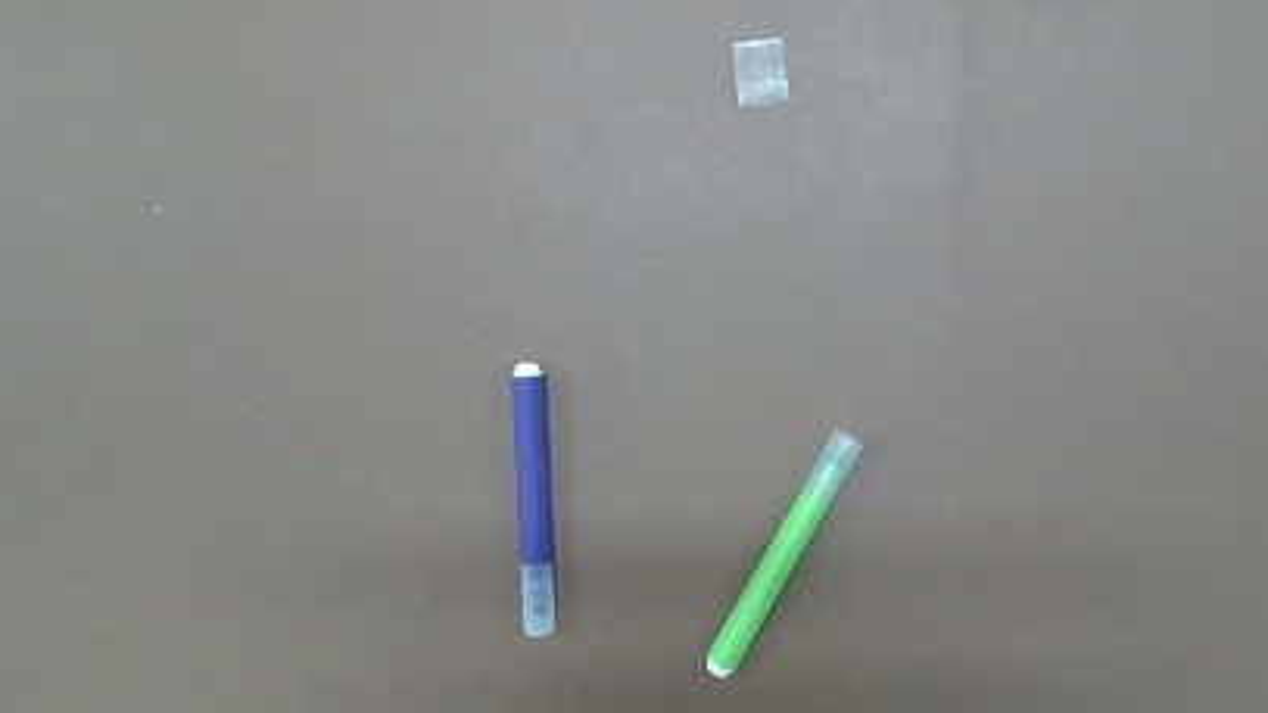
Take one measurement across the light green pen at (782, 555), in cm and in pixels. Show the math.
Real size: about 12.9 cm
Edge pixels: (716, 673), (849, 437)
Size in pixels = sqrt((849 - 716)^2 + (673 - 437)^2) = 271 px
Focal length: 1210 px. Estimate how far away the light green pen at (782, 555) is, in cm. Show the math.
Depth = focal length * real size / size in pixels = 1210 * 12.9 / 271 = 57.6 cm
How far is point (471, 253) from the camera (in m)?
0.58
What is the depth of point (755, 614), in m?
0.57
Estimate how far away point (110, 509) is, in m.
0.60
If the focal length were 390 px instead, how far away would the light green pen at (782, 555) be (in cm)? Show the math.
Depth = focal length * real size / size in pixels = 390 * 12.9 / 271 = 18.6 cm
